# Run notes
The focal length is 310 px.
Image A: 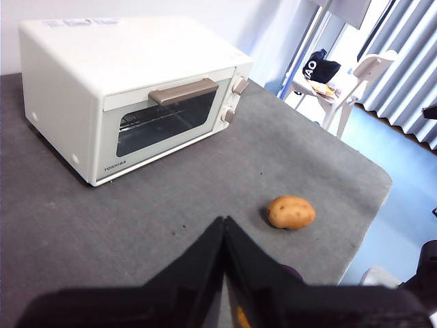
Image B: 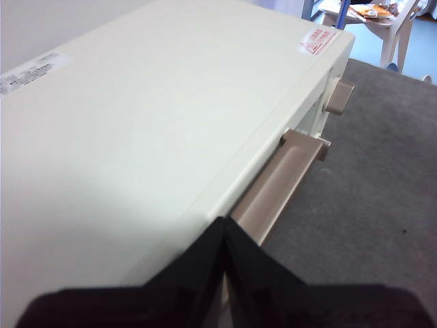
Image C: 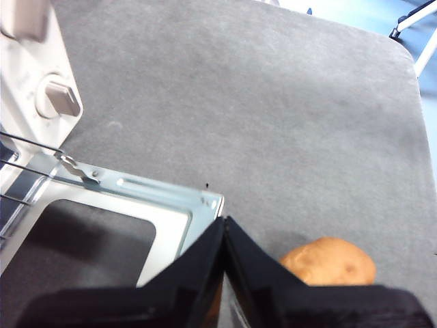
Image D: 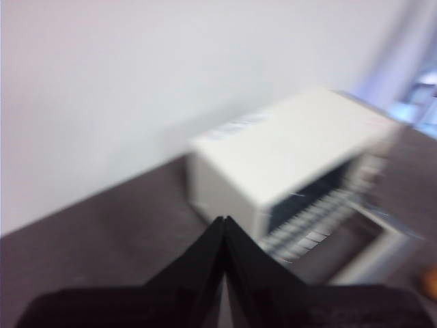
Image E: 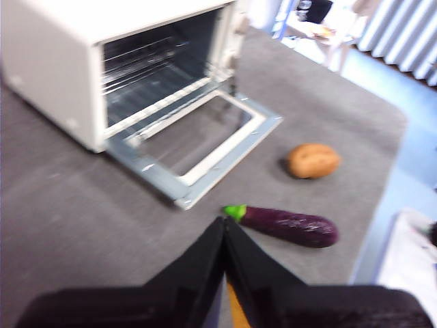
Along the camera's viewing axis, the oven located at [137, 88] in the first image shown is 43.0 cm out.
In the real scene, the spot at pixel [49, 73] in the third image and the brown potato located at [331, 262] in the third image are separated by 25.5 cm, point to point.
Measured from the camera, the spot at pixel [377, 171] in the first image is 87.9 cm away.
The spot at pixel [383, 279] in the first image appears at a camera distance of 58.6 cm.
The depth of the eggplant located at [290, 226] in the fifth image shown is 44.2 cm.
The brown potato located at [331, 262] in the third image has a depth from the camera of 22.8 cm.
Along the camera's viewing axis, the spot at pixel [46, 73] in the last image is 40.6 cm out.
